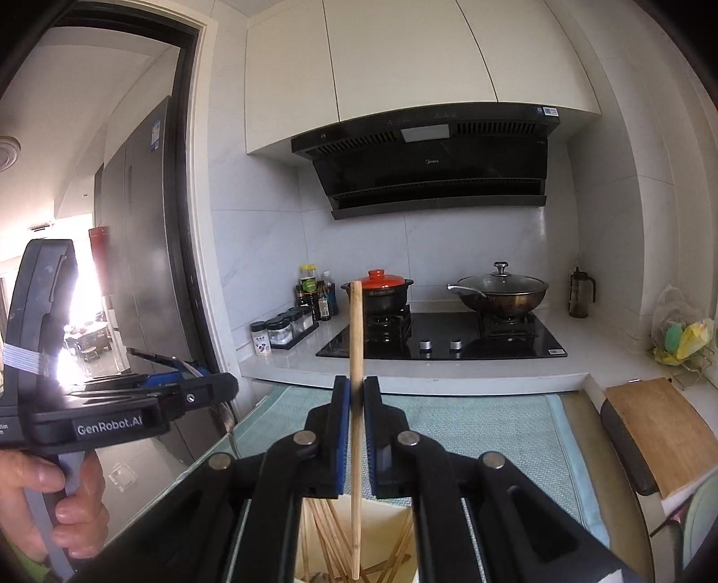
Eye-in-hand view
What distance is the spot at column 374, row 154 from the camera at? ~895mm
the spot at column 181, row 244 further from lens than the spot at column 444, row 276 no
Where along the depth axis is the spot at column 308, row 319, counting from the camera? ~1110mm
